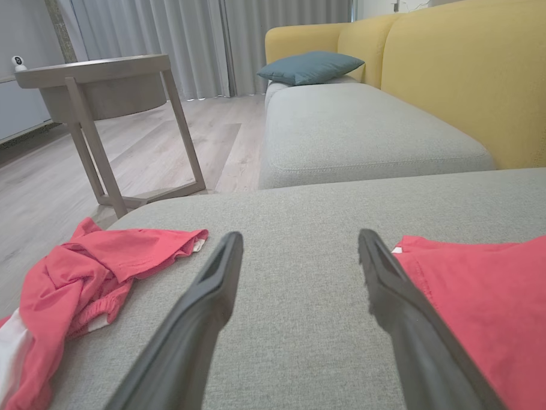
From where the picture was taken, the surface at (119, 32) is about three hundred fifty centimetres away.
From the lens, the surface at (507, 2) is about sixty-eight centimetres away.
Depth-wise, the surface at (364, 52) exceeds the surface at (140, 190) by twenty-seven centimetres.
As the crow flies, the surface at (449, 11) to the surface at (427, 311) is one hundred twenty-four centimetres.
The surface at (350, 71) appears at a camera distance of one hundred seventy-four centimetres.
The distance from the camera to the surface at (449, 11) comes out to ninety-four centimetres.
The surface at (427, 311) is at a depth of seven centimetres.
